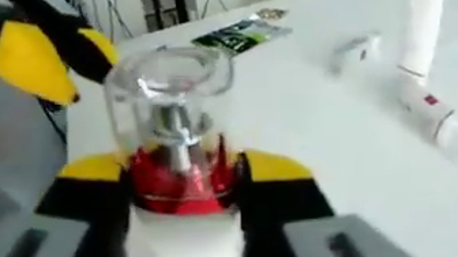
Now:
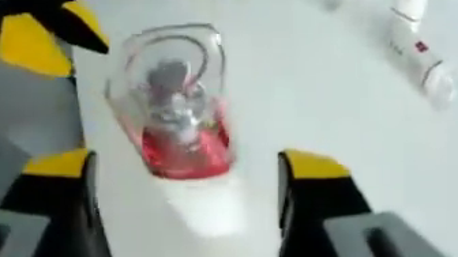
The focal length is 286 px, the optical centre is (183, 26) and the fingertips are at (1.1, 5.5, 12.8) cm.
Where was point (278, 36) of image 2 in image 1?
[280, 100]
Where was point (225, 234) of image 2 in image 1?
out of view
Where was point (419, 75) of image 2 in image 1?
[430, 129]
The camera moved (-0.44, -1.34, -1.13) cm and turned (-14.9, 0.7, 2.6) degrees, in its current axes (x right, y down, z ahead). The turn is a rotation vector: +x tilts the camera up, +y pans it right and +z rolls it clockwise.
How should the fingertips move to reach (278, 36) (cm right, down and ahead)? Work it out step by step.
Match in image 1: (280, 100)
Lens distortion: too large to triangulate
Depth by eye ≈ 34.3 cm
Right of the camera ≈ 11.9 cm
Down from the camera ≈ 1.1 cm
Offset = (right, down, depth) - fingertips = (11.9, 1.1, 34.3) - (1.1, 5.5, 12.8) = (10.8, -4.4, 21.5) cm
Between the fingers? no
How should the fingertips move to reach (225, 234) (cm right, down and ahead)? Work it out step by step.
Match in image 1: out of view, so can't triangulate
Depth by eye ≈ 17.0 cm
Right of the camera ≈ 3.1 cm
Down from the camera ≈ 15.5 cm
Offset = (right, down, depth) - fingertips = (3.1, 15.5, 17.0) - (1.1, 5.5, 12.8) = (2.0, 10.0, 4.2) cm
Between the fingers? no
